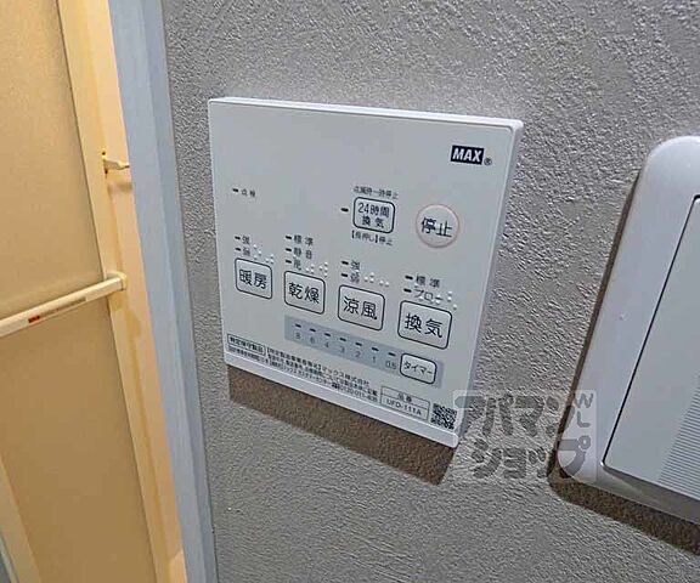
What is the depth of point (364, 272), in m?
0.166
